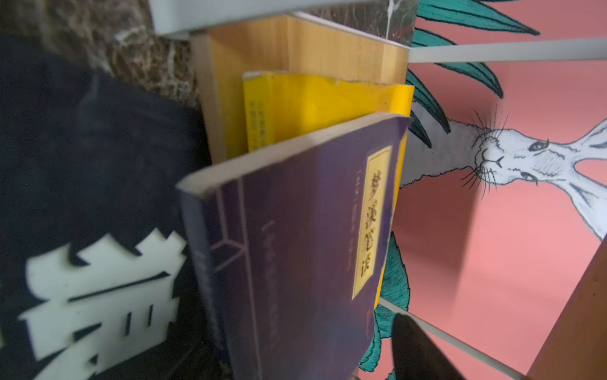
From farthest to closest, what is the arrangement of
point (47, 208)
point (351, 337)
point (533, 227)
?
point (533, 227), point (351, 337), point (47, 208)

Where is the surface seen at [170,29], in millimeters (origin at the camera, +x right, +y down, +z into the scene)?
(-46, -53, 85)

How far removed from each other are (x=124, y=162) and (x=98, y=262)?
32 mm

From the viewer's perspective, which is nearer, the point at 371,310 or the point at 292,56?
the point at 292,56

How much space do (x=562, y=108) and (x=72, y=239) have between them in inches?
15.99

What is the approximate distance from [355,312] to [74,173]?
6.13 inches

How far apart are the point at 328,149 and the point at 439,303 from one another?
0.40 meters

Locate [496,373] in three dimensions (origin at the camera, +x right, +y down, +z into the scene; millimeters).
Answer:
(297, 264, 343)

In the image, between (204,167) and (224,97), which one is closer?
(224,97)

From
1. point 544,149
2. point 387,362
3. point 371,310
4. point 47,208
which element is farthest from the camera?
point 387,362

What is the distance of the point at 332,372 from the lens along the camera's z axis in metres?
0.15

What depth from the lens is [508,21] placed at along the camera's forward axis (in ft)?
0.85

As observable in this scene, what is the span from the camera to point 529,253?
290 mm

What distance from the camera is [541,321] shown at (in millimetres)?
296

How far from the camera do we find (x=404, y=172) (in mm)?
363

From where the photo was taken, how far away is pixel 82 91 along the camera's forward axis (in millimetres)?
69

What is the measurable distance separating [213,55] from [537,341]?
0.48 metres

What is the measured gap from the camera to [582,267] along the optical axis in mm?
263

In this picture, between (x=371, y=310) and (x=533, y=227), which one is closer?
(x=371, y=310)

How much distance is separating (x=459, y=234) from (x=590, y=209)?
133 mm

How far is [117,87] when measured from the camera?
7.5 centimetres

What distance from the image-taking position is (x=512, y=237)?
0.30 m

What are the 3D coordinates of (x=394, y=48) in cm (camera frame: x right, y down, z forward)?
(7.3, -10.6, 18.7)
